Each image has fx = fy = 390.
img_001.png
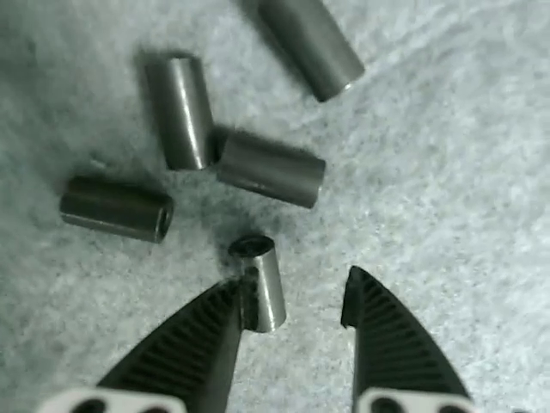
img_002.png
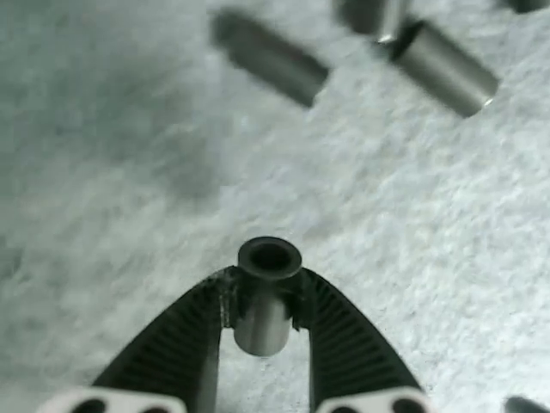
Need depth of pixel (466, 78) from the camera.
Close to 12.9 centimetres.
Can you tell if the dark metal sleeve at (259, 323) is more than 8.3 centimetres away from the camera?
yep
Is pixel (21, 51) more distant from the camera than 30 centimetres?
nope
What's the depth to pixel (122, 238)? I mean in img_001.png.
About 15.1 centimetres from the camera.
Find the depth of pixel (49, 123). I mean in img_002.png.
The camera is 15.3 centimetres from pixel (49, 123).
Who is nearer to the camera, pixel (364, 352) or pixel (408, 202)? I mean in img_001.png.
Looks like pixel (364, 352).
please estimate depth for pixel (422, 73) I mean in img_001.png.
12.5 centimetres.
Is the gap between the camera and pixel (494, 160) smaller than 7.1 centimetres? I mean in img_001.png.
nope
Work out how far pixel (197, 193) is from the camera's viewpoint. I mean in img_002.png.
It's 16.4 centimetres away.
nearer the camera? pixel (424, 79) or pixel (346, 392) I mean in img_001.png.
Pixel (424, 79) is nearer the lens.
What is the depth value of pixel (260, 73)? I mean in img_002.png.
About 13.0 centimetres.
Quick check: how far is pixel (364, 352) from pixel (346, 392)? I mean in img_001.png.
Best guess: 10.5 centimetres.
